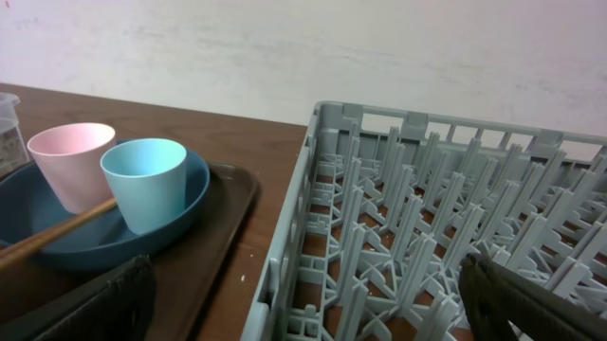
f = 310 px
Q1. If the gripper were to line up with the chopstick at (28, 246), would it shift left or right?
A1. left

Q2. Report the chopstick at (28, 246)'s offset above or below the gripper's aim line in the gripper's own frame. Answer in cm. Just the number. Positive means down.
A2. 7.7

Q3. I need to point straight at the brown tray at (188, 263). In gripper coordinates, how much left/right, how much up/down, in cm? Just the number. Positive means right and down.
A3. -11.1, 13.9

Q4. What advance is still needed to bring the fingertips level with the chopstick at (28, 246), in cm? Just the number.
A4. 11.1

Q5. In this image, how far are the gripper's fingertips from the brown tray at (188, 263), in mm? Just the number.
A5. 241

